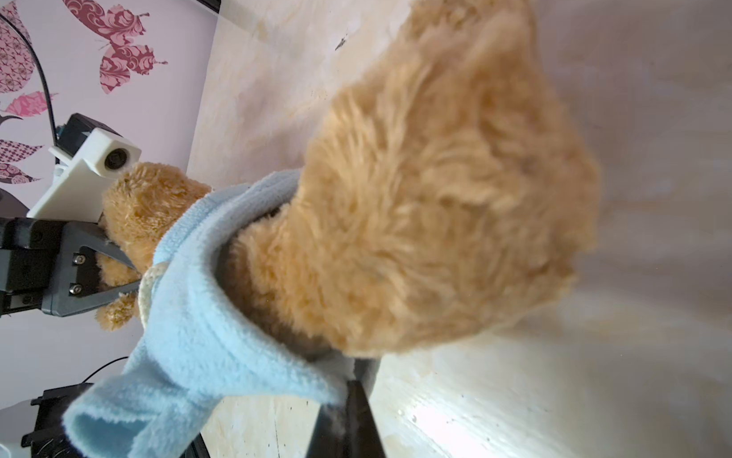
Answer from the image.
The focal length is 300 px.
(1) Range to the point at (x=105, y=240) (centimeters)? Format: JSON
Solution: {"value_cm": 21.3}
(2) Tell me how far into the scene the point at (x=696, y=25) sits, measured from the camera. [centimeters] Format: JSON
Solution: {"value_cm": 10.7}
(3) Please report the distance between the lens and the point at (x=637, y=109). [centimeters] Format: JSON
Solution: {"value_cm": 11.4}
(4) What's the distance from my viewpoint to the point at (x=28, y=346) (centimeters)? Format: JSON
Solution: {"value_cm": 54.1}
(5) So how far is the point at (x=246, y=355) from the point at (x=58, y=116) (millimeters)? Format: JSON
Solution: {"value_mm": 776}
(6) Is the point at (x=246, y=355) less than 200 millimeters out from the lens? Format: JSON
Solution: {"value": true}
